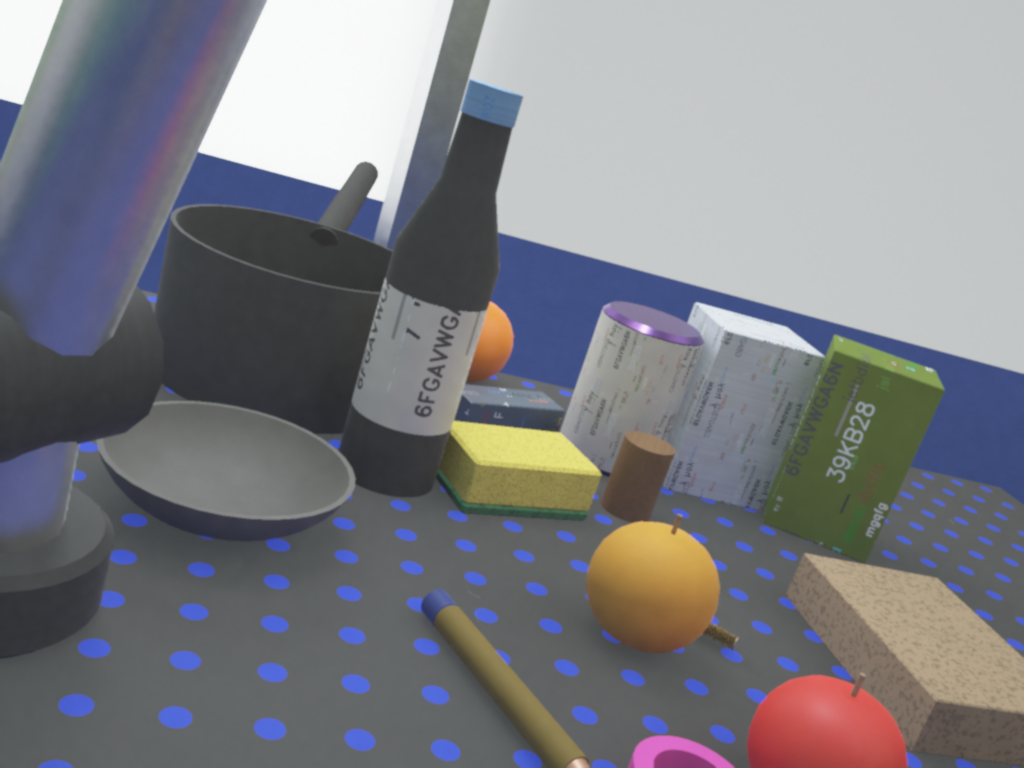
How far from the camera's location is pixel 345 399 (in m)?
0.64

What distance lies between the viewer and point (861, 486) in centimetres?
70.1

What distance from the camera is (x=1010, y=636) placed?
67.0 centimetres

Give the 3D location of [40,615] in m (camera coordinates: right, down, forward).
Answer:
(-0.168, 0.083, 0.369)

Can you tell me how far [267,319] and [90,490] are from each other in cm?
15.0

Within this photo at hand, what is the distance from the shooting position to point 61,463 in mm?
374

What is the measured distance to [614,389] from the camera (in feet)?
2.30

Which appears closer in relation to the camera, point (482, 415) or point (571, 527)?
point (571, 527)

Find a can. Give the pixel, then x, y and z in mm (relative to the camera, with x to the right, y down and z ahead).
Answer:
(630,380), at (80, -2, 695)

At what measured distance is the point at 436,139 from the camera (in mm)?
3250

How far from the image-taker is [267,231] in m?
0.74

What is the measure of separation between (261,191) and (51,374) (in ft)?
13.99

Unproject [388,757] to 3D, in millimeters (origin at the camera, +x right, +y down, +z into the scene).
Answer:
(-46, 138, 383)

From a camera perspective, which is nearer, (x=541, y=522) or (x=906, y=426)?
(x=541, y=522)

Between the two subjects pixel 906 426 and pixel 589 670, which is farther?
pixel 906 426

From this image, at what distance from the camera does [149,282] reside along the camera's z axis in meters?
2.83

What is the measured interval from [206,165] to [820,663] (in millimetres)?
4462

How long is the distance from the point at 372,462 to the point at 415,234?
0.13m
